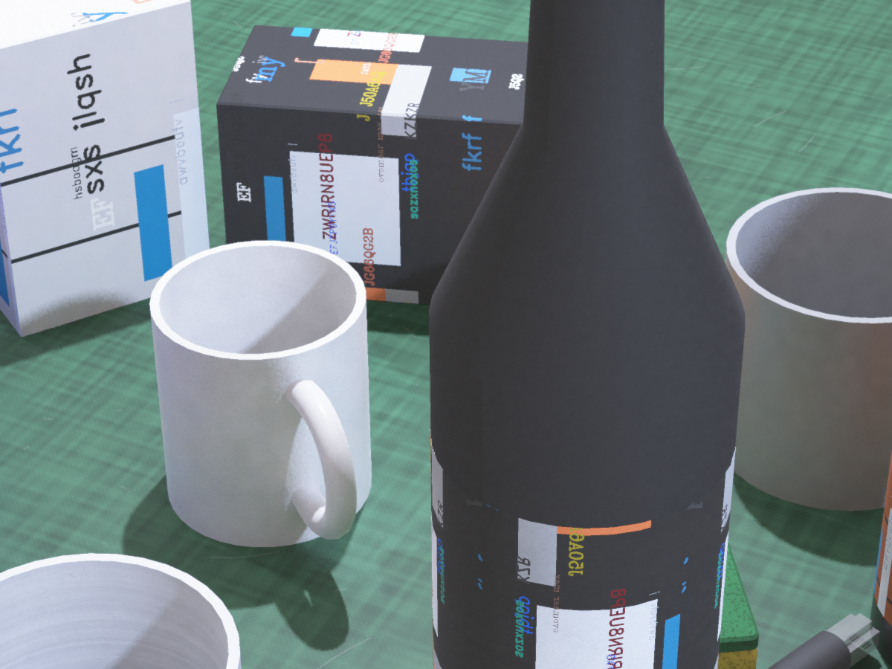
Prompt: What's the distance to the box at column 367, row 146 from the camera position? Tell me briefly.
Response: It's about 84.8 centimeters away.

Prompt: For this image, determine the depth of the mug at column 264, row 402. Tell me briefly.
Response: Estimated at 73.1 centimeters.

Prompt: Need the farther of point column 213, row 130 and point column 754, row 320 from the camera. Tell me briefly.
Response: I think point column 213, row 130.

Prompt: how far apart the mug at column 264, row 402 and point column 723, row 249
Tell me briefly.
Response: Looks like 25.9 centimeters.

